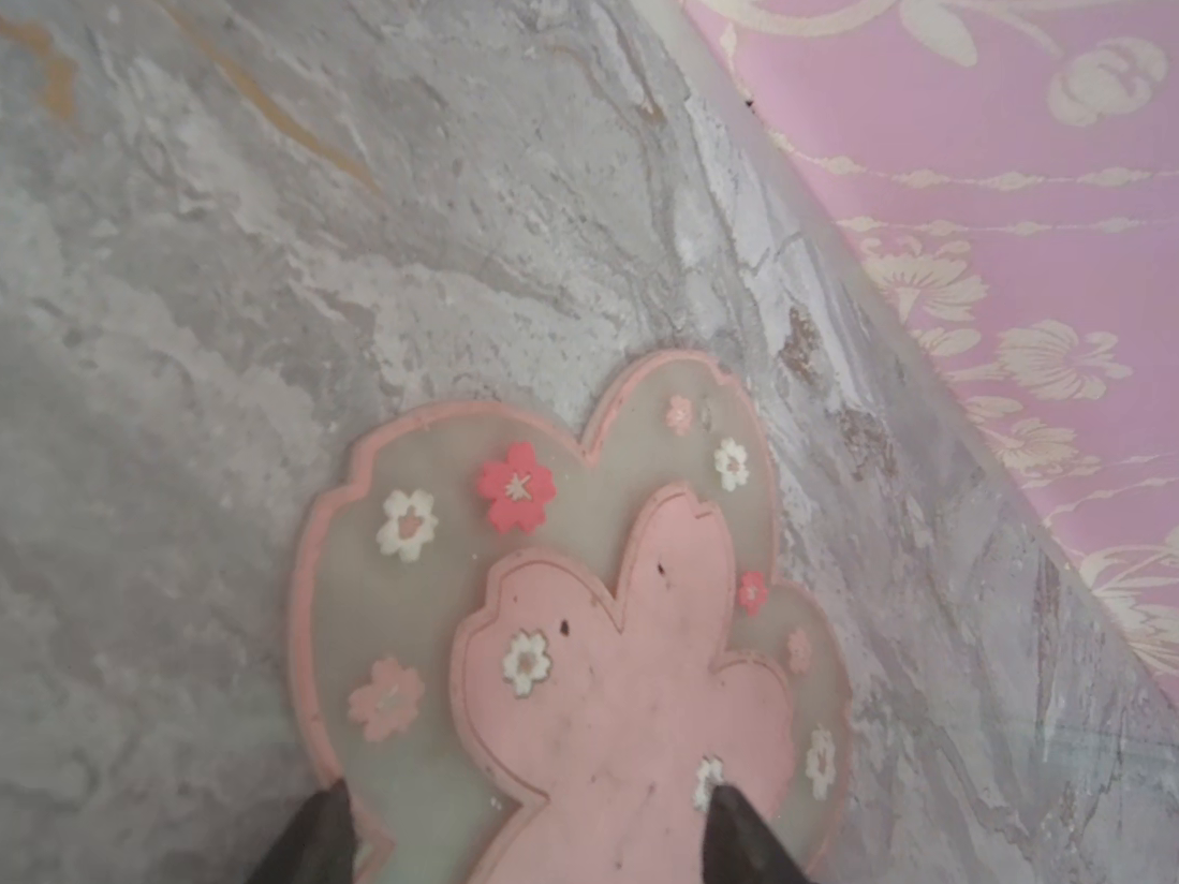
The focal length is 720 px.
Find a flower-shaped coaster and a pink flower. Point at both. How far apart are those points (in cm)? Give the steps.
Flower-shaped coaster: pixel (560, 654), depth ≈ 12.6 cm
Pink flower: pixel (517, 485), depth ≈ 12.3 cm
Difference across the image ≈ 2.9 cm
Depth difference = 12.6 − 12.3 = 0.3 cm
Straight-line distance = √(difference across the image² + depth difference²) = √(2.9² + 0.3²) = 2.9 cm
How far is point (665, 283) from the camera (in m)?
0.156
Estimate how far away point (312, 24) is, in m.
0.107
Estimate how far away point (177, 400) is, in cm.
9.0
